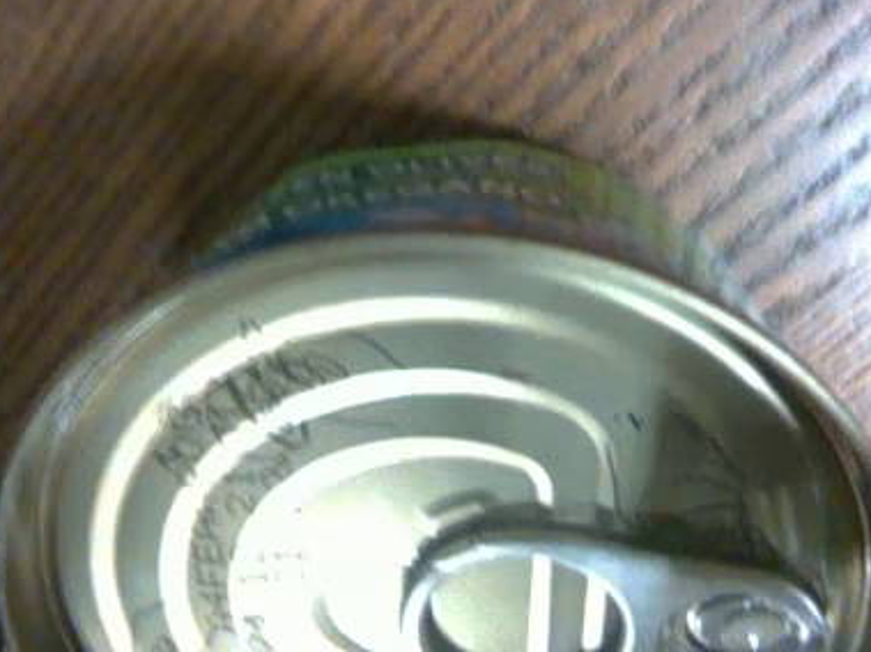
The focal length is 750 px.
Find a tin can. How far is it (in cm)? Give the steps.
Location: (440, 435)
Endpoints: (49, 397), (830, 397)
Span in the image = 830 - 49 = 781 px
Actual span ≈ 5.9 cm
Distance = focal length * actual span / span in the image = 750 * 5.9 / 781 = 5.7 cm
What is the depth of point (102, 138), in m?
0.083
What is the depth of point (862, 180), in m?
0.080
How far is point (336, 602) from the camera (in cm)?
6.5
